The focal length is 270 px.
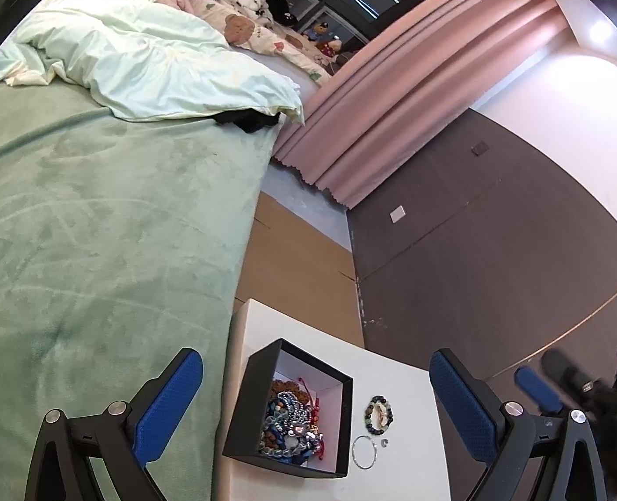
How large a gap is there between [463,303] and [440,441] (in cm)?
61.8

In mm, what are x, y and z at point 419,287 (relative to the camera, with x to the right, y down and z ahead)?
(485, 156, 1111)

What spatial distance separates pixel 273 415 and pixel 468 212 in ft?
3.925

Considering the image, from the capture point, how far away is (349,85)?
1287 millimetres

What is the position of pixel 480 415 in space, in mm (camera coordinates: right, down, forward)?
(52, 49, 58)

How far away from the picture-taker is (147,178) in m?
0.322

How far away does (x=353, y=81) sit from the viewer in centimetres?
126.9

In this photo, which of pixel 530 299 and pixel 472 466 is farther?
pixel 530 299

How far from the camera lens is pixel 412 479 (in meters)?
0.296

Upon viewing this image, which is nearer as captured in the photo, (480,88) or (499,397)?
(499,397)

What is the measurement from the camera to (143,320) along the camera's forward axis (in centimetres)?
21.8

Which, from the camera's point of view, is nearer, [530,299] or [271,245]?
[530,299]

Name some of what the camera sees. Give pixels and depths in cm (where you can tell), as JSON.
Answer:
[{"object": "small ring", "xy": [384, 443]}, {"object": "thin metal hoop", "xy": [364, 452]}, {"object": "white table", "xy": [399, 493], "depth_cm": 26.4}, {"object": "beaded bracelet", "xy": [379, 413]}]

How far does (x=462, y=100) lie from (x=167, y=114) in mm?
1613

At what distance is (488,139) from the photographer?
3.780ft

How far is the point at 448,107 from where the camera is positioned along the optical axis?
131.9 cm

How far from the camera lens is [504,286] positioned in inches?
30.69

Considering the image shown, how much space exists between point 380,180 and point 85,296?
1744 millimetres
